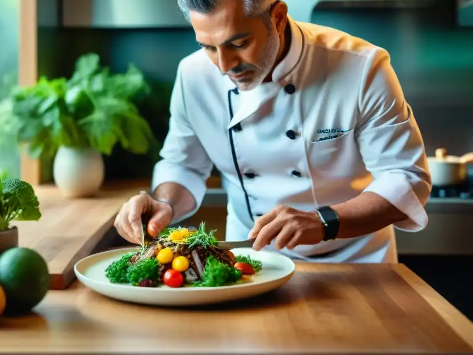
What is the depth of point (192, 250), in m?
1.265
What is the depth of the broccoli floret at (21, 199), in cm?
121.3
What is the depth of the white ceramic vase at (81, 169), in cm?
273.4
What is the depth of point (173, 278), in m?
1.213
